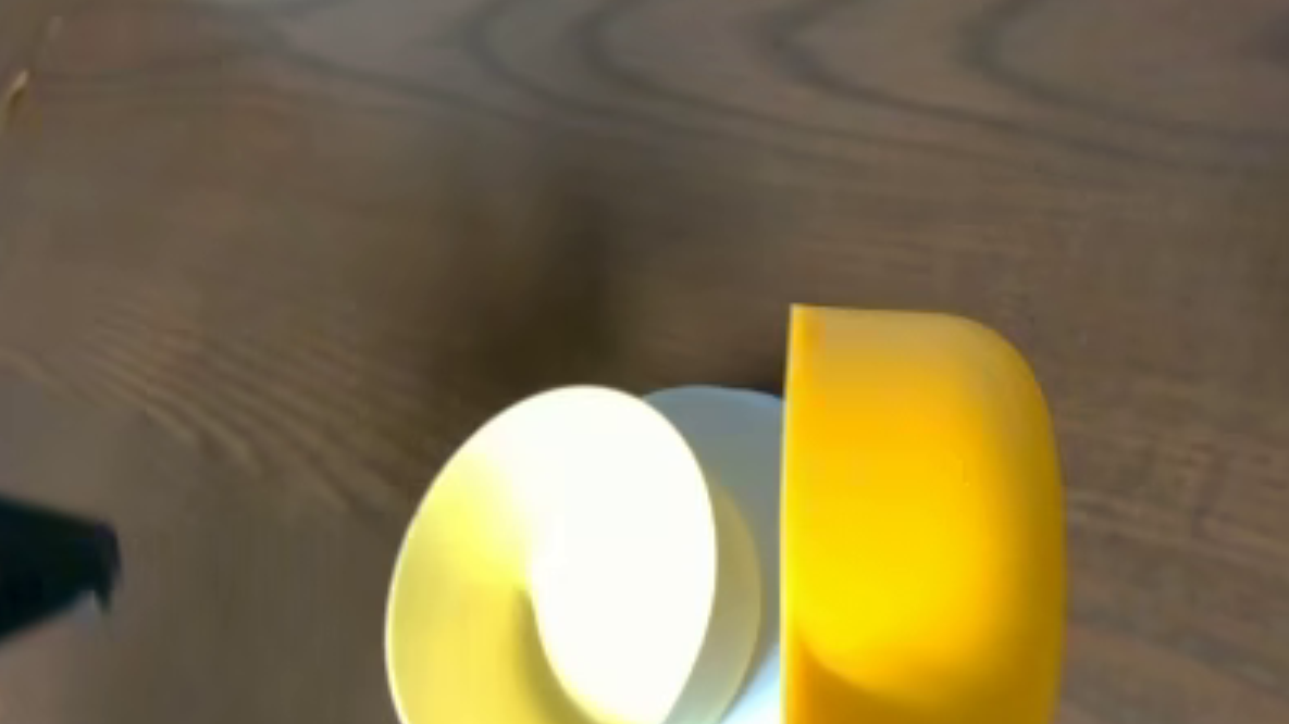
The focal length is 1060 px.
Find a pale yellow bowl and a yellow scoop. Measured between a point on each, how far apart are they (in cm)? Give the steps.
Pale yellow bowl: at (572, 585), depth ≈ 34.3 cm
Yellow scoop: at (921, 481), depth ≈ 11.1 cm
Gap in the image plane ≈ 8.4 cm
Depth gap = 34.3 - 11.1 = 23.2 cm
Straight-line distance = √(gap in the image plane² + depth gap²) = √(8.4² + 23.2²) = 24.7 cm
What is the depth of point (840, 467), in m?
0.11
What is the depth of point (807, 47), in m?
0.42
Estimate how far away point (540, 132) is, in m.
0.49
